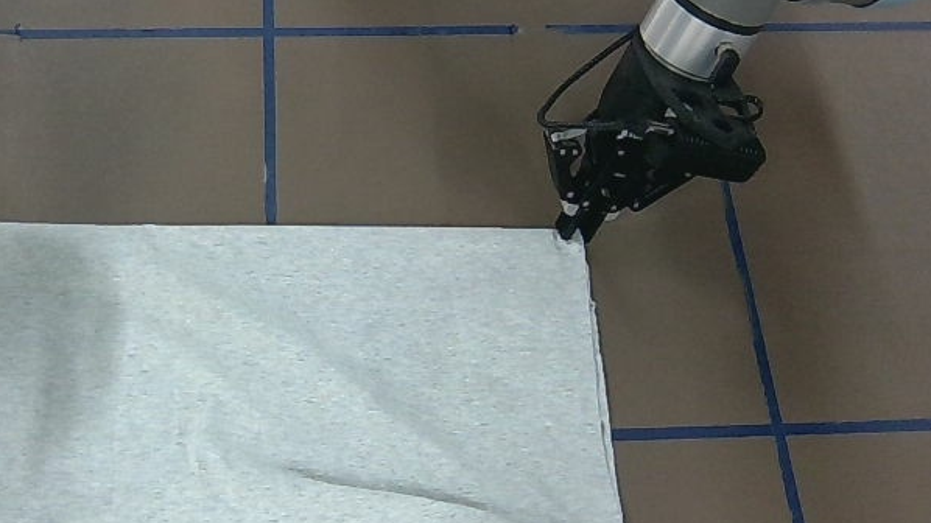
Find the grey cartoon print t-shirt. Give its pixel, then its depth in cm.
(223, 461), 80.9 cm
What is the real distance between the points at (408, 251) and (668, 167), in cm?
21.9
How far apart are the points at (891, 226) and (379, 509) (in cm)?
52.7
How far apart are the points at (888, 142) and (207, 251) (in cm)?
62.2
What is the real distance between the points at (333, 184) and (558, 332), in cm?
23.3
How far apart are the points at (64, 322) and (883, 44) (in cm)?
79.7
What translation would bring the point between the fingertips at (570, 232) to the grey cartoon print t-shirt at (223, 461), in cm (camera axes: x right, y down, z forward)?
-28.2, 17.9, -10.1
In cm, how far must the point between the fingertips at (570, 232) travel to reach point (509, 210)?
5.7
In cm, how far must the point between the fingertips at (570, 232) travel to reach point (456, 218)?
9.7
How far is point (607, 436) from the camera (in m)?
0.841
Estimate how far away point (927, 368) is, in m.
0.883
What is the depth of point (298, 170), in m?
0.938
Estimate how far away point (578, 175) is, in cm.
85.5
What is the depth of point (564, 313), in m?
0.871
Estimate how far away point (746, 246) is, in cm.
92.6
